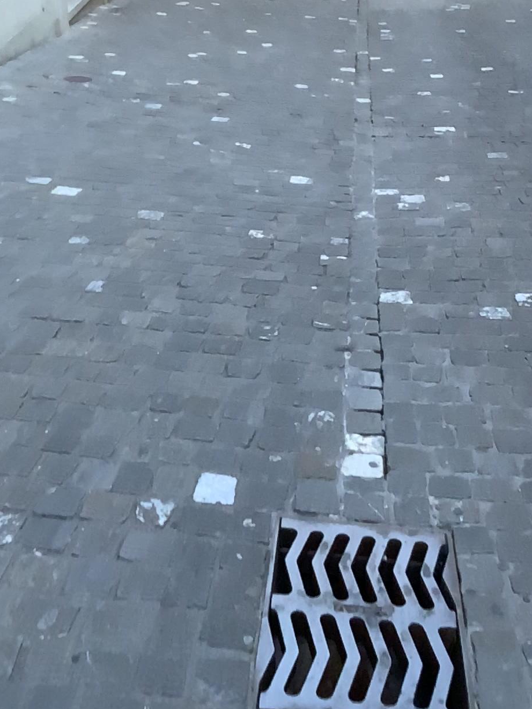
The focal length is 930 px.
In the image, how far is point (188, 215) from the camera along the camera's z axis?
12.2 feet

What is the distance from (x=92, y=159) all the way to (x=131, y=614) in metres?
2.91

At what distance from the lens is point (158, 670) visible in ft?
5.52

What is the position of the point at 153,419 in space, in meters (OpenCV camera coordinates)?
(-0.28, 0.16, 2.37)

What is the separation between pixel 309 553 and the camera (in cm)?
205

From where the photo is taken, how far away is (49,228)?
3479mm

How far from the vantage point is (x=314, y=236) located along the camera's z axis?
3.58 meters

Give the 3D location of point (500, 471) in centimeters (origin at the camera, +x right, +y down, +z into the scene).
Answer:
(55, 27, 223)

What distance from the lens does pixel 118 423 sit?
7.69 ft

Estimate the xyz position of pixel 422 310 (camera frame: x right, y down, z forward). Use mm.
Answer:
(509, -142, 3017)

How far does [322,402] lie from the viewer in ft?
8.20

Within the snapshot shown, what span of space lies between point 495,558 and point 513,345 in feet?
3.18

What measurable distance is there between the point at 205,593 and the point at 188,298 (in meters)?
1.33

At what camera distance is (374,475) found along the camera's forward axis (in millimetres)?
2218

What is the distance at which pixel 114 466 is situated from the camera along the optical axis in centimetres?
218
